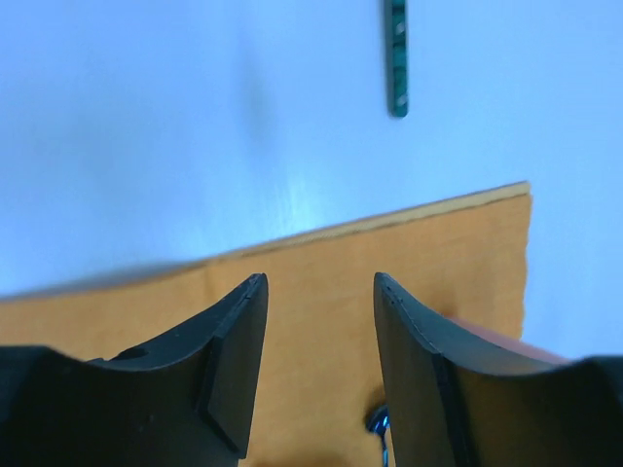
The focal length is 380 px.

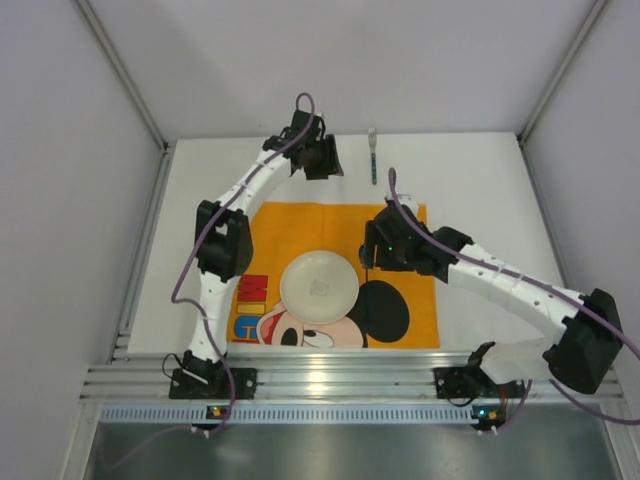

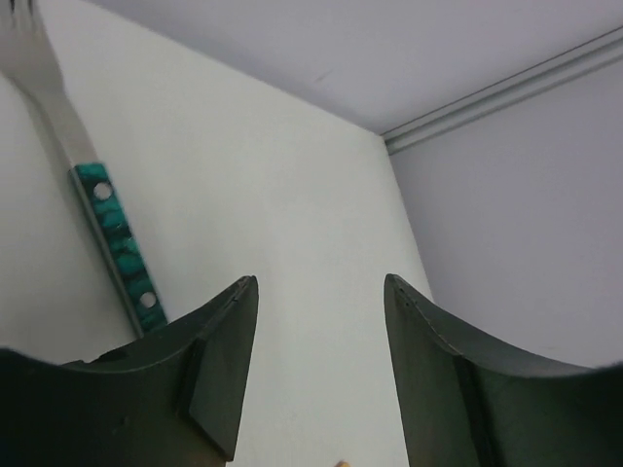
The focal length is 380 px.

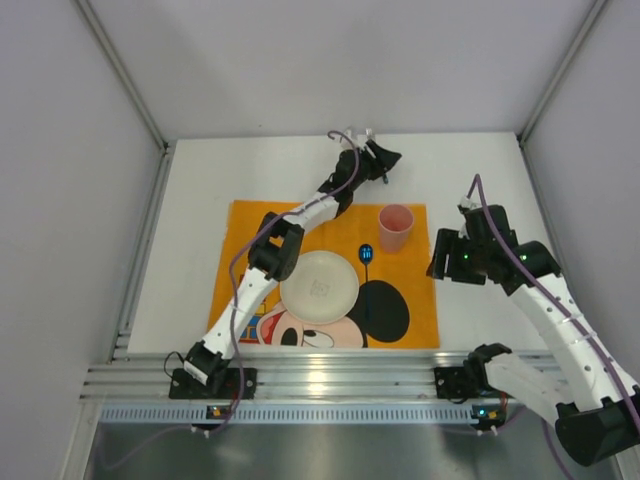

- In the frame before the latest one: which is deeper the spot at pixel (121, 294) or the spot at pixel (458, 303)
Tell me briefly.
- Probably the spot at pixel (458, 303).
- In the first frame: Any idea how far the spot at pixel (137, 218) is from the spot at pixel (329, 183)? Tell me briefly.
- Just about 12.2 cm.
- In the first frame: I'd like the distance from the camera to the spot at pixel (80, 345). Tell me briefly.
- Approximately 21.4 cm.
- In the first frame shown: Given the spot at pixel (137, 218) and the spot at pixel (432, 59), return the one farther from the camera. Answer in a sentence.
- My answer is the spot at pixel (432, 59).
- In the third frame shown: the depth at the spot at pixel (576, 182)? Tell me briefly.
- Depth: 48.0 cm.
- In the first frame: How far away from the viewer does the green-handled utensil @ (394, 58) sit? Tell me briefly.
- Depth: 25.6 cm.
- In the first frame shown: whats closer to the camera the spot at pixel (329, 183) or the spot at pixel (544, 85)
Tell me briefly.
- the spot at pixel (329, 183)
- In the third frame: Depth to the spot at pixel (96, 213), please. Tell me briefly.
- 14.7 cm from the camera.
